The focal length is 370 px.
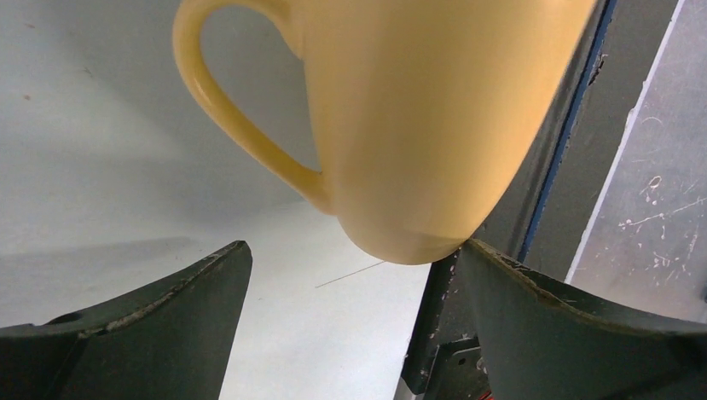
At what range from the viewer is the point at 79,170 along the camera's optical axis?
5.21 inches

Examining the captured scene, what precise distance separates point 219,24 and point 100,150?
0.207 ft

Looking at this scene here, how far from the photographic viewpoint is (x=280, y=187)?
0.545 feet

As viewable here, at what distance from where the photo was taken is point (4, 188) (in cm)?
12.5

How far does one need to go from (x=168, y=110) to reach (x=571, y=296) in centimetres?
14.3

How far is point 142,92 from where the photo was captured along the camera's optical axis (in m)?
0.132

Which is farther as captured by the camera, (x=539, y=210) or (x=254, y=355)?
(x=539, y=210)

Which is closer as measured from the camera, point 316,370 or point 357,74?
point 357,74

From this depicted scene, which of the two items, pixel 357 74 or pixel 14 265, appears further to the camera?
pixel 14 265

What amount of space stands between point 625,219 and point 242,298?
0.302 m

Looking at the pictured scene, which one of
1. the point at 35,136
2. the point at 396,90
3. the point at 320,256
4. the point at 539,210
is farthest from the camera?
the point at 539,210

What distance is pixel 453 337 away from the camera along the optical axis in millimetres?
253

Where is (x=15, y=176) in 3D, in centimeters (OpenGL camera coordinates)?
(-11.5, 0.8, -12.5)

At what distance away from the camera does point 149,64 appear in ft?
0.427

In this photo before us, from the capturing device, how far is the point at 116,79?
128mm

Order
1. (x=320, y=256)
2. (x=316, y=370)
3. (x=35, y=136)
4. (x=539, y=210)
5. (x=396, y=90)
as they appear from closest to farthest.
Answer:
(x=396, y=90) → (x=35, y=136) → (x=320, y=256) → (x=316, y=370) → (x=539, y=210)

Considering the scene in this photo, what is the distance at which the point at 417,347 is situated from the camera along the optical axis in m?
0.246

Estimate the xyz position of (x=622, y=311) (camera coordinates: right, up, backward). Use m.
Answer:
(0.057, -0.024, -0.076)

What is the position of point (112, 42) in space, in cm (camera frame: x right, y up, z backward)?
(-8.1, 5.3, -12.4)

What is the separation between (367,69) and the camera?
8.7 centimetres

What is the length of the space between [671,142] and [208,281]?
0.344m

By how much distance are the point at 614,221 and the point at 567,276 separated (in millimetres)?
58

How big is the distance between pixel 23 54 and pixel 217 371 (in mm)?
117
